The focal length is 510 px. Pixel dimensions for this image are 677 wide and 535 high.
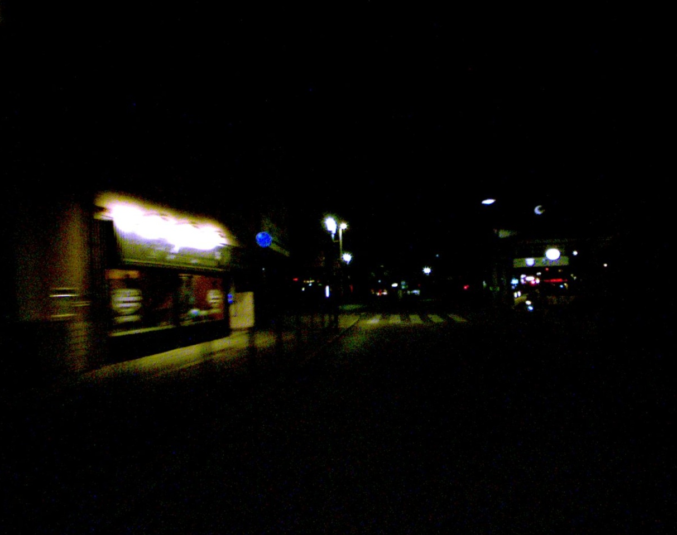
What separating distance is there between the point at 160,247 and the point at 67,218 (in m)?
2.80

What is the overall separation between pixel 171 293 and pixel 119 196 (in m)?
3.11

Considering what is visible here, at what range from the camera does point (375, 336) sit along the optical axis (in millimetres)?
17096

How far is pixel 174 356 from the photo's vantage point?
43.3 ft

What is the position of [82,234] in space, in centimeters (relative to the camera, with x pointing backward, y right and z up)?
(-1056, -487, 63)

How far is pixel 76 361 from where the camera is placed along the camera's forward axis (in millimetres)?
10136

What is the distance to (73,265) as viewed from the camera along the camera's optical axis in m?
10.3

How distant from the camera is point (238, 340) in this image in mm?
16798

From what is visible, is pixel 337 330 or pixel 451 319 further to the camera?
pixel 451 319

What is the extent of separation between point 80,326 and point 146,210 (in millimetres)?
3566

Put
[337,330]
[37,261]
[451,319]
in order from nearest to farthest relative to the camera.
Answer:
[37,261], [337,330], [451,319]

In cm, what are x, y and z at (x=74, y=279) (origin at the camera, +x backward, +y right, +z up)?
(-1024, -490, -24)

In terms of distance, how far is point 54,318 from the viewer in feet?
31.8

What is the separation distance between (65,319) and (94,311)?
0.71m

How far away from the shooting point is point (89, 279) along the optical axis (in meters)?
10.6

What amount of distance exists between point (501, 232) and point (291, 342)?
11.8m

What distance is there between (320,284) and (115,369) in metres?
48.4

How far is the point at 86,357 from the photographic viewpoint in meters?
10.4

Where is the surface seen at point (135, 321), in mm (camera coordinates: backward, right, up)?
(-14146, -5272, -1435)

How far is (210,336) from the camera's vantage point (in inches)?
626

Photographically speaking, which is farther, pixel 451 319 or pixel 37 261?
pixel 451 319

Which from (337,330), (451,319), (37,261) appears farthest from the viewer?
(451,319)
